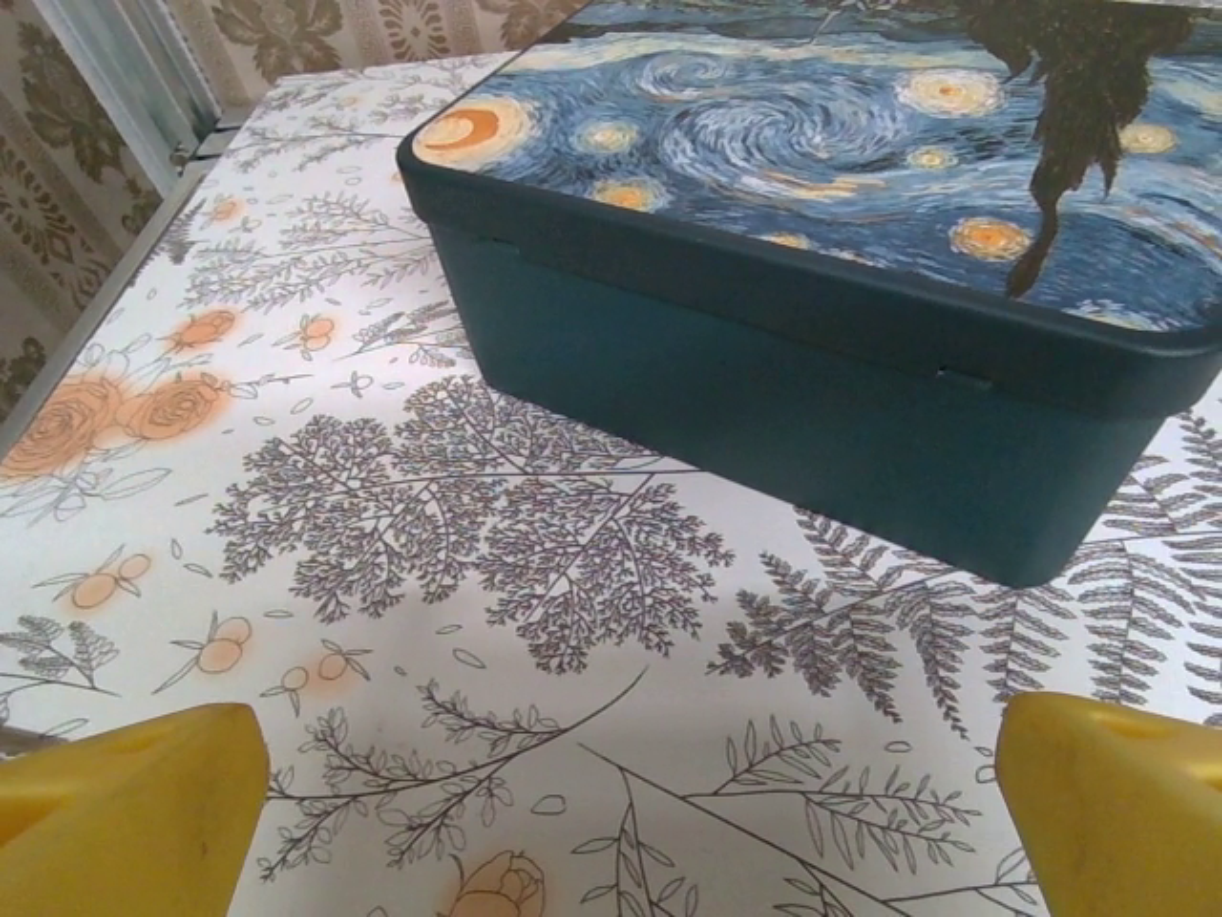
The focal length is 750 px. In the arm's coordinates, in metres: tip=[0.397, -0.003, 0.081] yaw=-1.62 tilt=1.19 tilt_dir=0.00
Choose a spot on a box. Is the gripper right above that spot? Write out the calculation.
Box: pixel (802, 365)
Where the gripper would land: (667, 863)
Offset right in the image ~ 0.034 m
Offset up in the image ~ 0.079 m
Image right, in the arm's axes = (cos(yaw), sin(yaw)) = (cos(-1.62), sin(-1.62)) = (-0.049, -0.999)
Image up, in the arm's axes = (-sin(yaw), cos(yaw)) = (0.999, -0.049)
Move = offset right * image right + offset up * image up = 0.034 * (-0.049, -0.999) + 0.079 * (0.999, -0.049) = (0.077, -0.038) m
New position = tip + move = (0.397, -0.003) + (0.077, -0.038) = (0.474, -0.041) m
Length of the move = sqrt(0.077**2 + (-0.038)**2) = 0.086 m
Lined up (within 0.02 m)? 0.086 >= 0.02, so no
